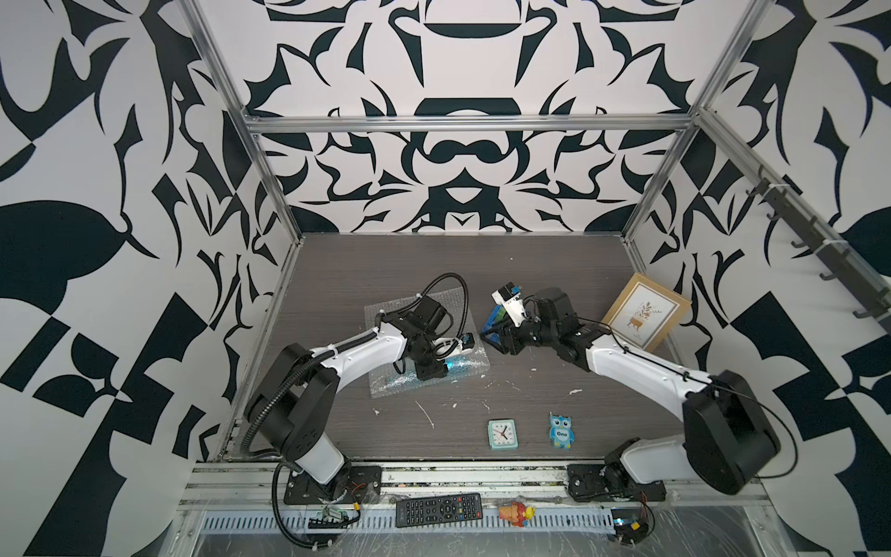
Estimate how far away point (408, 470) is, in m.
0.78
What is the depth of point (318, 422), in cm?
46.0
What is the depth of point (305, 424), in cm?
44.3
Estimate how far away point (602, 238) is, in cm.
124.6
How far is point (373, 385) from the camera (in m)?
0.85
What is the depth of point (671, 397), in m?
0.48
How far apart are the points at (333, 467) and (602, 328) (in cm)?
54.3
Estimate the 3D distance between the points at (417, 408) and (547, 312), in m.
0.41
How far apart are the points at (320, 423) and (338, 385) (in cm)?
5.9
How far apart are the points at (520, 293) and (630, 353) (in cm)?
25.7
